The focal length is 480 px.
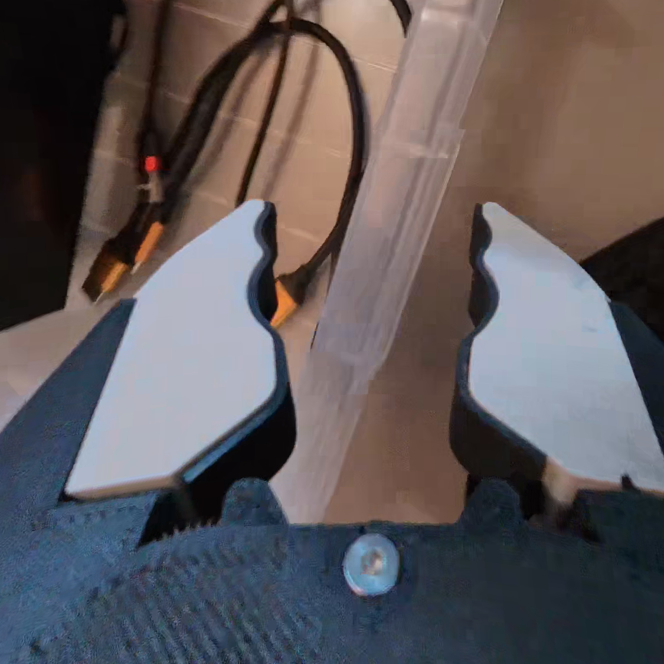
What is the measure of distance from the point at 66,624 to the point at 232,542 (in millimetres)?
16

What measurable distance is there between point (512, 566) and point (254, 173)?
168 mm

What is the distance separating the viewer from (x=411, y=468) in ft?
0.669

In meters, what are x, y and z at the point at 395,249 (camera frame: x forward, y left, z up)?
(0.125, -0.018, 0.023)

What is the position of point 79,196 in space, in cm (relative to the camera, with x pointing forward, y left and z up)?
(21.3, 11.0, 6.3)

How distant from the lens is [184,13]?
0.177 meters

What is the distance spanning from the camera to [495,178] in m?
0.152

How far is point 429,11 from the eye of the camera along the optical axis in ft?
0.328

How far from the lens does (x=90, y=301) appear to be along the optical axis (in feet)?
0.787

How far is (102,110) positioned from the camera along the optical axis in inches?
8.09

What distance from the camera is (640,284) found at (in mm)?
130

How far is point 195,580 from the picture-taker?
0.056 m

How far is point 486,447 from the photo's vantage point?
7.3 cm

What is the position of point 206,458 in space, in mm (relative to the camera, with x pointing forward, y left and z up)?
(70, 16, -16)
